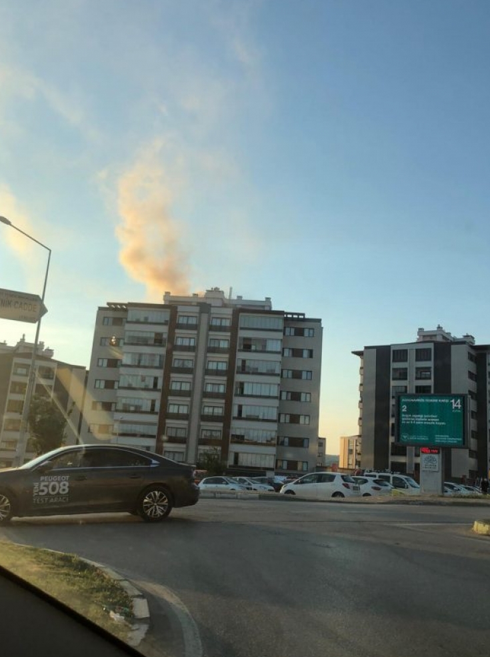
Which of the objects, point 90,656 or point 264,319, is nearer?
point 90,656

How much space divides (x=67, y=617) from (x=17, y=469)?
8.38 meters

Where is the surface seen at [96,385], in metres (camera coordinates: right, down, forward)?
(-19.08, 7.30, 77.72)

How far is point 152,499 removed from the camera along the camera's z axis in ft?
36.8

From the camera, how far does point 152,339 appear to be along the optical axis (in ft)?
249

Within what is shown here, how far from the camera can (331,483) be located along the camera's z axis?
28.9 metres

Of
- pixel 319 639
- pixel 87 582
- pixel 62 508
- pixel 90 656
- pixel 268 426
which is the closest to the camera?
pixel 90 656

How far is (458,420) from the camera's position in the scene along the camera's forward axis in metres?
32.3

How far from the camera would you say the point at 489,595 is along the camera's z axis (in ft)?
22.3

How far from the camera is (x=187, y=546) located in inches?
355

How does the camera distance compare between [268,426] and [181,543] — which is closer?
[181,543]

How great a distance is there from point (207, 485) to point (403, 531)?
23.8m

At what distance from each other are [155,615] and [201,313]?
7069 centimetres

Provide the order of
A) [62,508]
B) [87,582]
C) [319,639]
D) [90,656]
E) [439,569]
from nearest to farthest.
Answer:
[90,656] < [319,639] < [87,582] < [439,569] < [62,508]

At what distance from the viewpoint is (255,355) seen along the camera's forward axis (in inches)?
2898

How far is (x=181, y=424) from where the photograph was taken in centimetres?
7233

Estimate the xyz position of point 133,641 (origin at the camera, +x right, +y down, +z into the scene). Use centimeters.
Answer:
(-81, 227, 441)

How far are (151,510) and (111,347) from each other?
69.7 meters

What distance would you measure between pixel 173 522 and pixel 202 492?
11.6 m

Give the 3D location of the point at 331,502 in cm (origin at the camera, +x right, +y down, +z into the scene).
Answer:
(307, 622, 2161)

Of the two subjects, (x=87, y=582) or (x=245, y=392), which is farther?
(x=245, y=392)

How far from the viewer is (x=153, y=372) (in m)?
74.7

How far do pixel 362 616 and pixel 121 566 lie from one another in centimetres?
322
